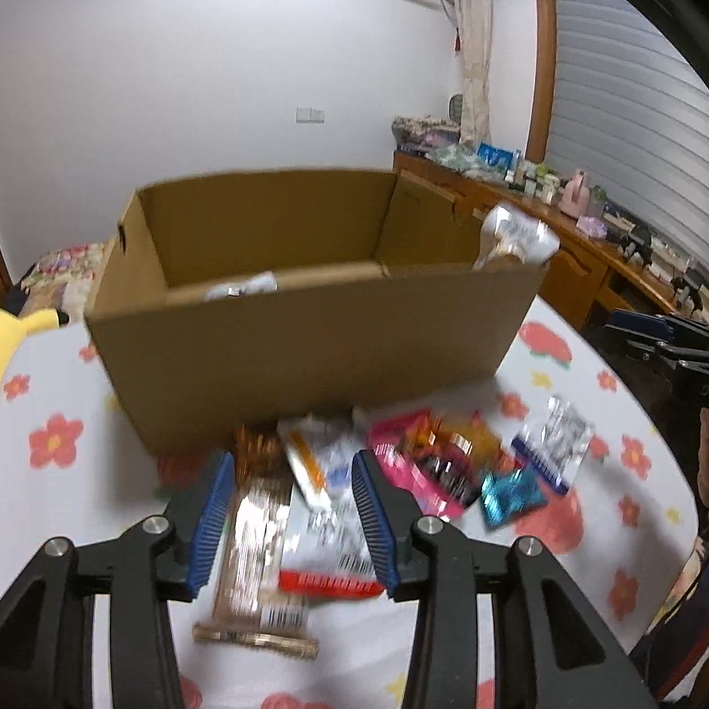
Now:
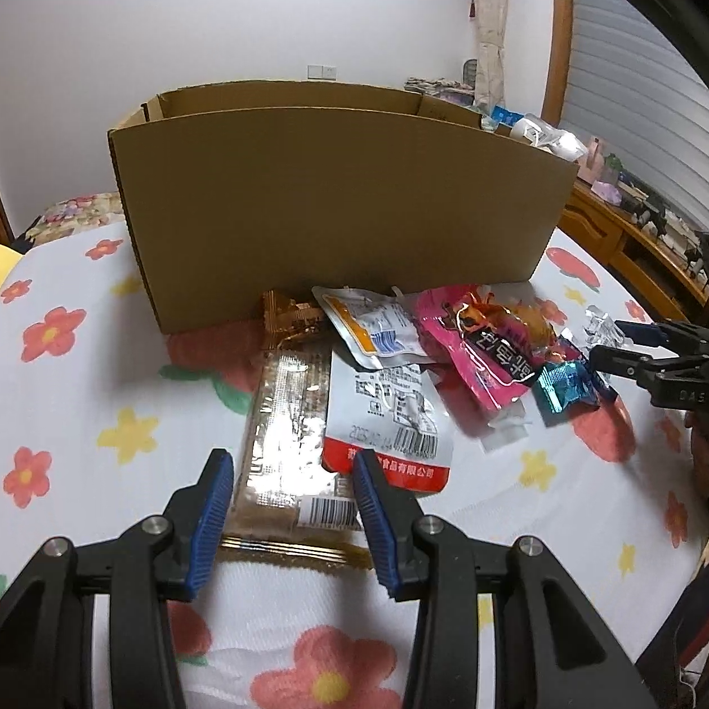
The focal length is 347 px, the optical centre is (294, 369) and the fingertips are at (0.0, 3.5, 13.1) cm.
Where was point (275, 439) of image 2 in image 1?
[244, 562]
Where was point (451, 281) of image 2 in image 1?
[412, 393]
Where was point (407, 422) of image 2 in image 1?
[349, 551]
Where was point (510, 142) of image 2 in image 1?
[470, 275]
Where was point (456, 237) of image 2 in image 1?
[415, 361]
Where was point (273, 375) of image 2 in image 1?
[243, 507]
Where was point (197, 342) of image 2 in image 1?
[182, 465]
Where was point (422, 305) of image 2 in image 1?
[377, 432]
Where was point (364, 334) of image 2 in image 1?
[319, 472]
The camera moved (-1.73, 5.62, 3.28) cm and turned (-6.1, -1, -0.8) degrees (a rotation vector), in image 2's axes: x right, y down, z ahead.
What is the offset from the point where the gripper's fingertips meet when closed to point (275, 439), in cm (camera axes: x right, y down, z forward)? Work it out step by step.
In image 1: (244, 562)
Lens distortion: too large to triangulate
Estimated depth ≈ 13.3 cm
Right of the camera = (x − centre x) × depth ÷ focal length = (275 − 294) × 13.3 ÷ 347 = -0.7 cm
Down from the camera = (y − centre y) × depth ÷ focal length = (439 − 369) × 13.3 ÷ 347 = 2.7 cm
Offset = (right, down, depth) − fingertips = (-0.7, 2.7, 13.3) − (0.0, 3.5, 13.1) = (-0.7, -0.8, 0.2) cm
Between the fingers? yes
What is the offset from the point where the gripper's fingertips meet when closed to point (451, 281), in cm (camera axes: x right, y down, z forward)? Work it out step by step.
In image 1: (412, 393)
Lens distortion: too large to triangulate
Estimated depth ≈ 22.7 cm
Right of the camera ≈ 11.3 cm
Down from the camera ≈ -6.4 cm
Offset = (right, down, depth) − fingertips = (11.3, -6.4, 22.7) − (0.0, 3.5, 13.1) = (11.3, -9.9, 9.6) cm
Between the fingers? no
